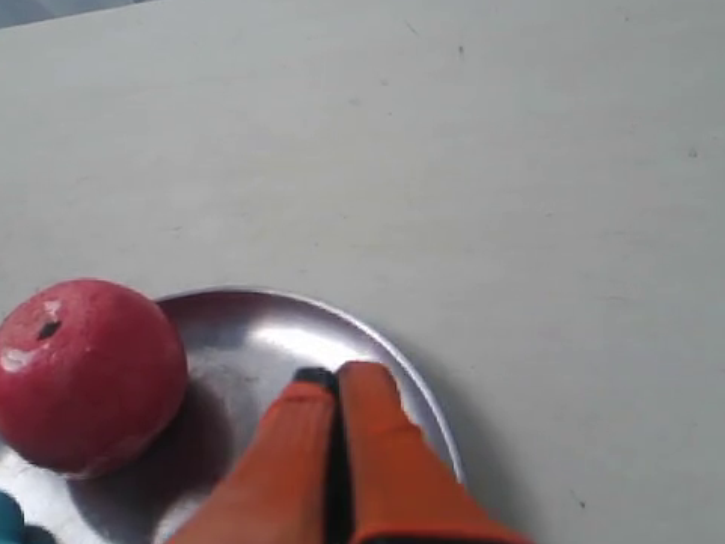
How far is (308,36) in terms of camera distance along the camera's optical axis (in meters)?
0.586

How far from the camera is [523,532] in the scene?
0.896 feet

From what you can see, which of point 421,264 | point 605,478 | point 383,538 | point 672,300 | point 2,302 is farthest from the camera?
point 2,302

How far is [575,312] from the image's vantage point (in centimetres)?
33.5

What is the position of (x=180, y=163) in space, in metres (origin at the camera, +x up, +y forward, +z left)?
(0.075, 0.505, 0.126)

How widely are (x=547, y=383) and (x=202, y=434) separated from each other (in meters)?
0.153

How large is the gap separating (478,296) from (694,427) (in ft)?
0.353

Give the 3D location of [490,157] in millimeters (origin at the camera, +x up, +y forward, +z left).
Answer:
(65, 422, -73)

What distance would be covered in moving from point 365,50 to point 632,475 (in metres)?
0.371

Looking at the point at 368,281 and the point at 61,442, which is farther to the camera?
the point at 368,281

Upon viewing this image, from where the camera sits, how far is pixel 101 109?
593 millimetres

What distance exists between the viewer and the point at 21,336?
31.1cm

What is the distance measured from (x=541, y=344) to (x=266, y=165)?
228 millimetres

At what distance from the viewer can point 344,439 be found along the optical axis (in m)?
0.100

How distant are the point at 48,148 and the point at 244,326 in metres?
0.295

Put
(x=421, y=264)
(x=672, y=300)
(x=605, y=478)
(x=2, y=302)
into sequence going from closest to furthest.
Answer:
(x=605, y=478)
(x=672, y=300)
(x=421, y=264)
(x=2, y=302)

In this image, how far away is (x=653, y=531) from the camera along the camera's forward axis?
263mm

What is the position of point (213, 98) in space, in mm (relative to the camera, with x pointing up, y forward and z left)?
(132, 557, 114)

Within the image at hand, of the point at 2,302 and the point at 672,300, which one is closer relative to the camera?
the point at 672,300

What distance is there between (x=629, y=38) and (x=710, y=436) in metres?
0.280

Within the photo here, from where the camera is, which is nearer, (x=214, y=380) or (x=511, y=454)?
(x=511, y=454)

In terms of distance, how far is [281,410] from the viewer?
10.0 cm

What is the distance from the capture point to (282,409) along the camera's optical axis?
0.331ft
